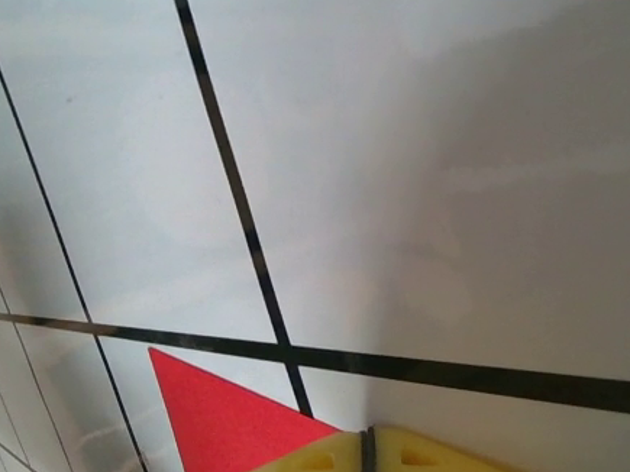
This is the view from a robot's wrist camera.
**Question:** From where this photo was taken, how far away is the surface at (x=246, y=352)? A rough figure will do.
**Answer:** Roughly 5 in.

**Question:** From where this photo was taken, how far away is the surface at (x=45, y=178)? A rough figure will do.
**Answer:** Roughly 7 in.

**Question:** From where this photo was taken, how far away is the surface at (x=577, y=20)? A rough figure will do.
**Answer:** Roughly 2 in.

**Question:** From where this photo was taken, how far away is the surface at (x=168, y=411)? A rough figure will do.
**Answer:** Roughly 6 in.

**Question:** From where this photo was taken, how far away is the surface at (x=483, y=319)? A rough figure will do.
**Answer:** Roughly 3 in.

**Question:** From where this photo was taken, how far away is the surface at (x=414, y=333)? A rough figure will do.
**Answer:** Roughly 3 in.

